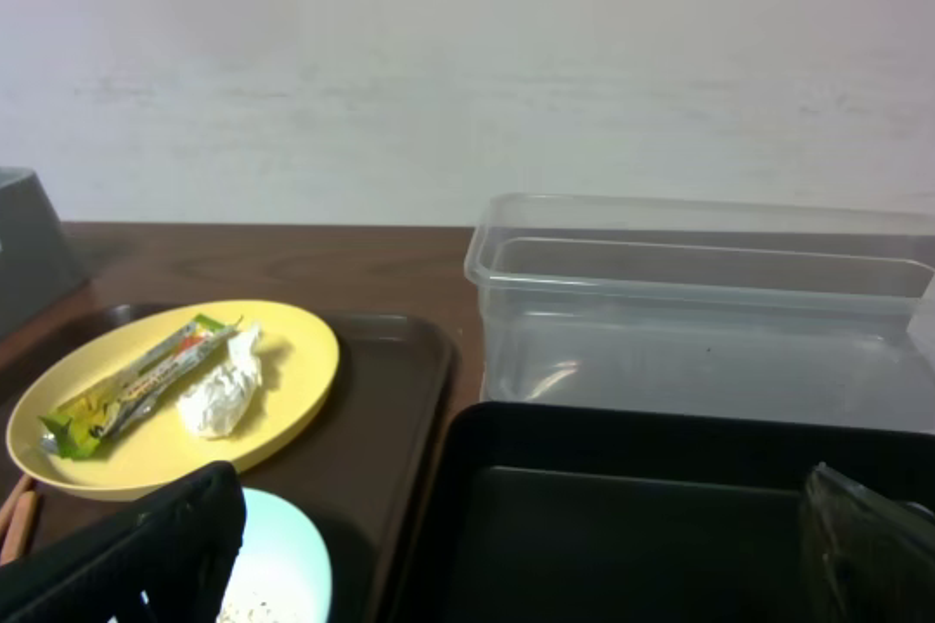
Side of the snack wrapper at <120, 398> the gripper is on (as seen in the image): right
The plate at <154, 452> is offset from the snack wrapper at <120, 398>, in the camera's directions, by 3.3 cm to the right, 2.8 cm down and 1.9 cm back.
